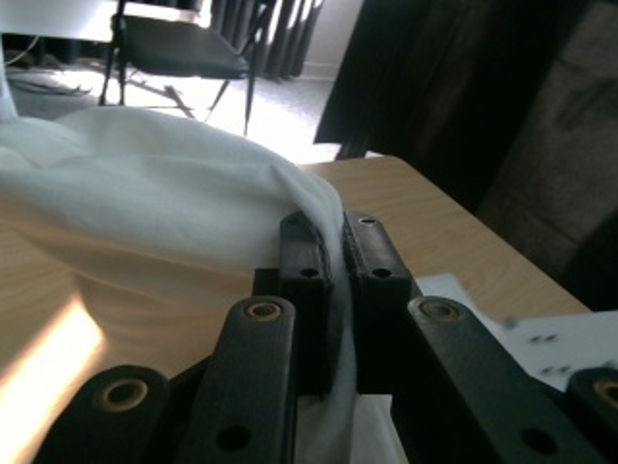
From where this photo was taken, how far away is the fabric at (140, 194), in metres? Reply in plain English. The camera is 0.12 m from the fabric at (140, 194).
The point at (439, 155) vs the point at (124, 165): is the first one farther from the camera? Write 1 for yes and 0 for no. 1
Determine whether the point at (499, 45) is positioned at a distance of less than 3.1 m from the camera. Write 1 for yes and 0 for no. 1
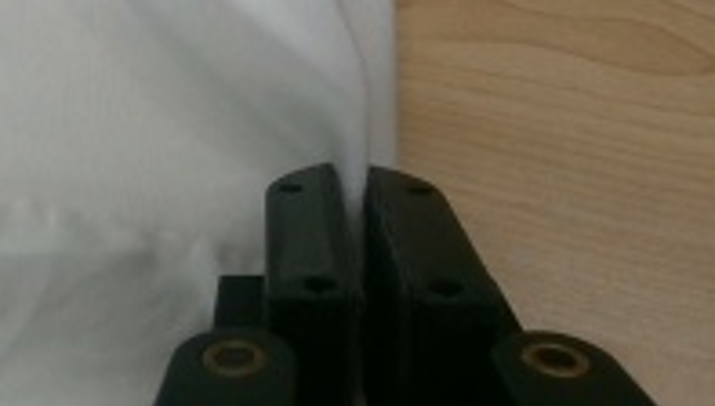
From where this photo was taken, how far away is the point at (208, 110), in metres? Reply in plain English. The camera is 0.13 m from the point at (208, 110).
The point at (132, 92) vs the point at (430, 226): is the first one farther from the camera? Write 1 for yes and 0 for no. 1
Determine whether the point at (390, 77) is positioned at a distance of less than 0.2 m from the camera. Write 1 for yes and 0 for no. 1
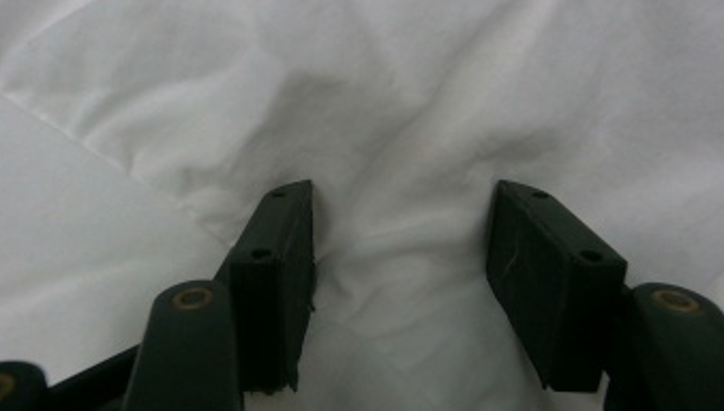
From where this photo was taken, how far away is the wrinkled cloth at (440, 54), in metres? Reply in plain English. The camera is 0.12 m from the wrinkled cloth at (440, 54).
The point at (84, 150) vs the point at (352, 347): is the first one farther from the camera? Write 1 for yes and 0 for no. 1
Determine whether the point at (54, 358) is positioned at a distance of less than 0.2 m from the camera. Write 1 for yes and 0 for no. 1
